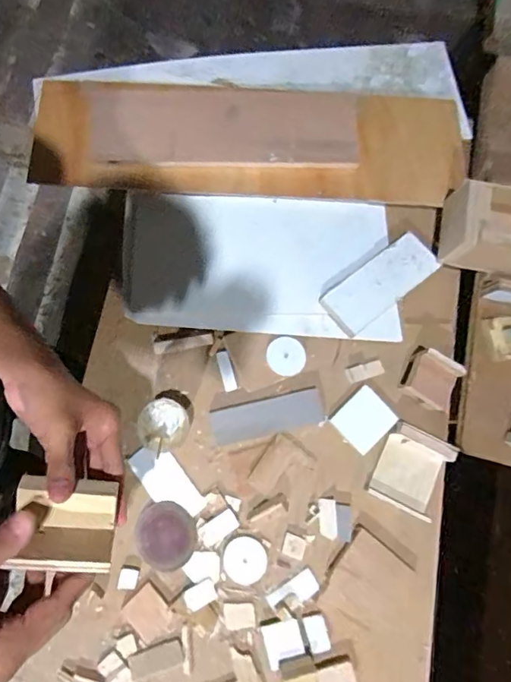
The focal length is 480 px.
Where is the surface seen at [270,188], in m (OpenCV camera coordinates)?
(0.016, -0.246, 0.760)

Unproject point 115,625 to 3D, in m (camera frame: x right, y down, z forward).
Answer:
(-0.186, 0.358, 0.628)

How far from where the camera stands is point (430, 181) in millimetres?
781

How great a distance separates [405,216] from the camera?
792mm

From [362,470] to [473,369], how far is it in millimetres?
219

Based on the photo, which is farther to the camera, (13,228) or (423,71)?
(13,228)

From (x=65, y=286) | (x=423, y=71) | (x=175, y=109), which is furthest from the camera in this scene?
(x=65, y=286)

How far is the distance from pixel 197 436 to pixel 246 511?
117 millimetres

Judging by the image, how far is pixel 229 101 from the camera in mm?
744

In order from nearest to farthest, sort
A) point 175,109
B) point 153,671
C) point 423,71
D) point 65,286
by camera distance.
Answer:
point 153,671, point 175,109, point 423,71, point 65,286

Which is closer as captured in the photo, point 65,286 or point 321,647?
point 321,647

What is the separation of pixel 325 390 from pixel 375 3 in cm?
149.7

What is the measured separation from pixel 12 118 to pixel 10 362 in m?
1.466

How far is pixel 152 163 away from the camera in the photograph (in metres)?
0.718

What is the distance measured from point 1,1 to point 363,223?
1.741 meters

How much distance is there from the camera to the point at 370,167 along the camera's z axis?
762 millimetres

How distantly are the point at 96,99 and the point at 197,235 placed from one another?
0.278 metres

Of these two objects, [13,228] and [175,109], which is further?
[13,228]

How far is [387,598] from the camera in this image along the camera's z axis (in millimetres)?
688

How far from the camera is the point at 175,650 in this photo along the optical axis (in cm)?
63.2

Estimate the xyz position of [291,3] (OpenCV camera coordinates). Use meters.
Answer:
(0.115, -1.240, 1.705)

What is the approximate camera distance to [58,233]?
4.786 feet

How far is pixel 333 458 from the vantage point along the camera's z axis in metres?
0.720
